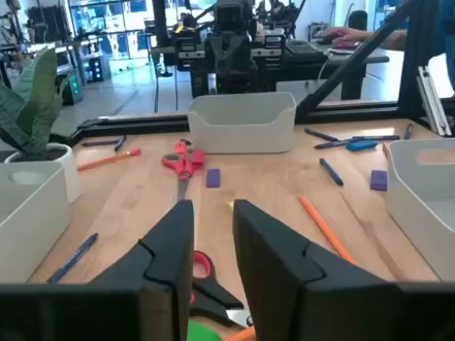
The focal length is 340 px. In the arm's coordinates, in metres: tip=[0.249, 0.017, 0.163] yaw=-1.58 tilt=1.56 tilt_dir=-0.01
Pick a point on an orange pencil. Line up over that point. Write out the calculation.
Orange pencil: pixel (330, 236)
Going straight down, the gripper lands: below the image
Gap right in the image: about 0.132 m
Gap up in the image: about 0.211 m
Image right, in the arm's axes = (cos(yaw), sin(yaw)) = (cos(-1.58), sin(-1.58)) = (-0.009, -1.000)
Image up, in the arm's axes = (-sin(yaw), cos(yaw)) = (1.000, -0.009)
Move = gap right * image right + gap up * image up = 0.132 * (-0.009, -1.000) + 0.211 * (1.000, -0.009) = (0.210, -0.134) m
New position = tip + move = (0.249, 0.017) + (0.210, -0.134) = (0.459, -0.117) m
Length of the move = sqrt(0.210^2 + (-0.134)^2) = 0.249 m
Lined up before moving (within 0.02 m)? 0.249 >= 0.02, so no
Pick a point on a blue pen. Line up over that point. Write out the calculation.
Blue pen: pixel (62, 270)
Going straight down, the gripper lands: below the image
Gap right in the image: about -0.157 m
Gap up in the image: about 0.192 m
Image right, in the arm's axes = (cos(yaw), sin(yaw)) = (cos(-1.58), sin(-1.58)) = (-0.009, -1.000)
Image up, in the arm's axes = (-sin(yaw), cos(yaw)) = (1.000, -0.009)
Move = gap right * image right + gap up * image up = -0.157 * (-0.009, -1.000) + 0.192 * (1.000, -0.009) = (0.193, 0.155) m
New position = tip + move = (0.249, 0.017) + (0.193, 0.155) = (0.442, 0.172) m
Length of the move = sqrt(0.193^2 + 0.155^2) = 0.248 m
Lined up before moving (within 0.02 m)? 0.248 >= 0.02, so no
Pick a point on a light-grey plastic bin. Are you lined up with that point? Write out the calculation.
Light-grey plastic bin: pixel (447, 198)
Going straight down, the gripper lands: below the image
Gap right in the image: about 0.296 m
Gap up in the image: about 0.265 m
Image right, in the arm's axes = (cos(yaw), sin(yaw)) = (cos(-1.58), sin(-1.58)) = (-0.009, -1.000)
Image up, in the arm's axes = (-sin(yaw), cos(yaw)) = (1.000, -0.009)
Move = gap right * image right + gap up * image up = 0.296 * (-0.009, -1.000) + 0.265 * (1.000, -0.009) = (0.262, -0.298) m
New position = tip + move = (0.249, 0.017) + (0.262, -0.298) = (0.511, -0.281) m
Length of the move = sqrt(0.262^2 + (-0.298)^2) = 0.397 m
Lined up (within 0.02 m)? 0.397 >= 0.02, so no
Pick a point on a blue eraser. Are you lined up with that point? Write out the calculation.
Blue eraser: pixel (214, 181)
Going straight down, the gripper lands: below the image
Gap right in the image: about 0.019 m
Gap up in the image: about 0.368 m
Image right, in the arm's axes = (cos(yaw), sin(yaw)) = (cos(-1.58), sin(-1.58)) = (-0.009, -1.000)
Image up, in the arm's axes = (-sin(yaw), cos(yaw)) = (1.000, -0.009)
Move = gap right * image right + gap up * image up = 0.019 * (-0.009, -1.000) + 0.368 * (1.000, -0.009) = (0.368, -0.022) m
New position = tip + move = (0.249, 0.017) + (0.368, -0.022) = (0.617, -0.005) m
Length of the move = sqrt(0.368^2 + (-0.022)^2) = 0.369 m
Lined up (within 0.02 m)? 0.369 >= 0.02, so no
